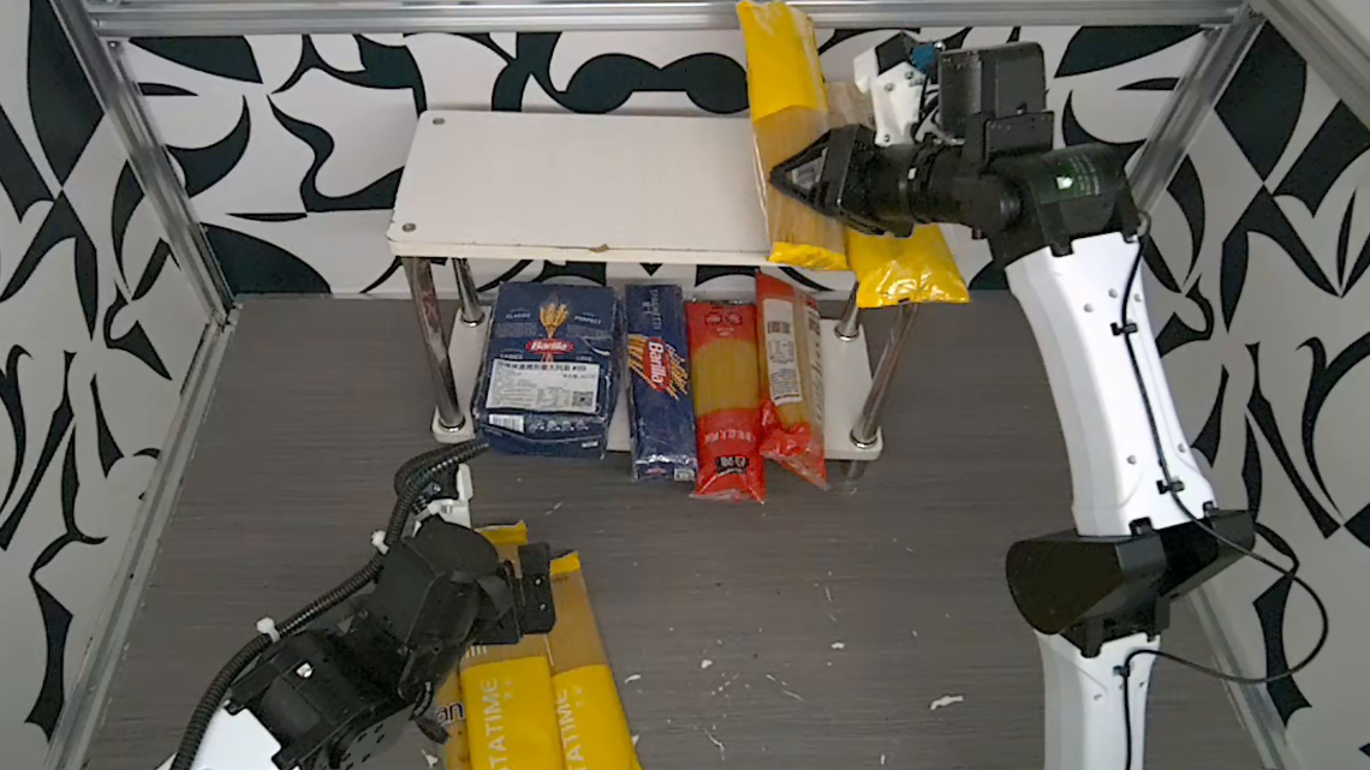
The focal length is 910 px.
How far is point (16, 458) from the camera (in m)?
0.869
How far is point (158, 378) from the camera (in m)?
1.149
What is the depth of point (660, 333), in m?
1.056
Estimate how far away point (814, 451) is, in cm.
94.4
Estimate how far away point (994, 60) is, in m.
0.585
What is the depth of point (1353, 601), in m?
0.756
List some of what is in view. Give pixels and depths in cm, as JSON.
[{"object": "dark blue Barilla pasta bag", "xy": [546, 350], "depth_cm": 99.7}, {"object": "red spaghetti bag", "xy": [726, 394], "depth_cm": 101.6}, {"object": "red spaghetti bag labelled", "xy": [788, 332], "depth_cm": 105.2}, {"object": "blue Barilla spaghetti box", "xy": [656, 326], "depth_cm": 106.6}]
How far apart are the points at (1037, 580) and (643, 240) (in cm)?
41.0
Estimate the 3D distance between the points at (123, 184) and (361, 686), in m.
0.794
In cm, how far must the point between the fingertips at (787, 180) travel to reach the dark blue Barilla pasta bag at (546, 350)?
33.7
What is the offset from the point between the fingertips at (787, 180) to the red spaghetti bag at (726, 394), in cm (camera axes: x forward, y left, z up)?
23.0, 2.4, -18.6
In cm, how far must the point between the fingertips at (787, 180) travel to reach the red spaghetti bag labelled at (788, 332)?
29.4
